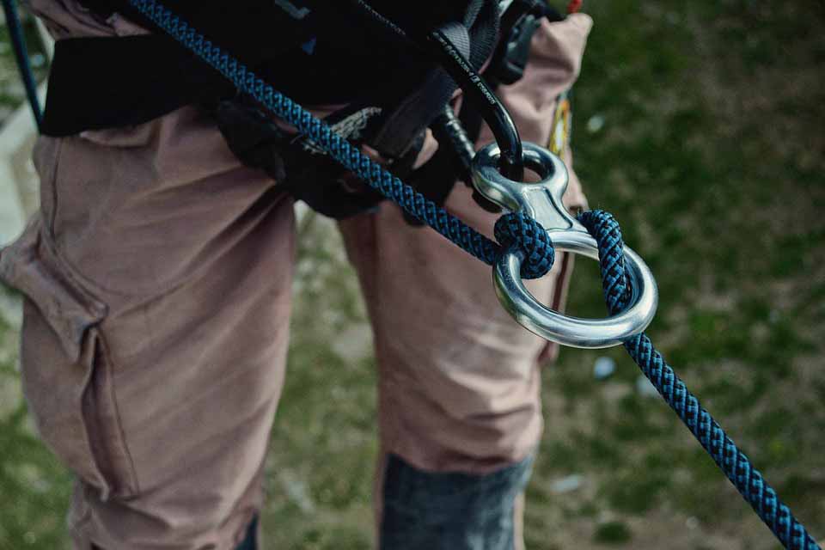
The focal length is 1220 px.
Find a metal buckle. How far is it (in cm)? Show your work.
Location: (562, 240)
Edges: (488, 145), (615, 345)
Size in the image = √((615 − 488)² + (345 − 145)²) = 237 px
Actual size ≈ 11.0 cm
Depth = focal length × actual size ÷ size in the image = 1220 × 11.0 ÷ 237 = 56.6 cm
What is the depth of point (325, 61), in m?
0.732
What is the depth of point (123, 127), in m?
0.733
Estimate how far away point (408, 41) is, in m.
0.668
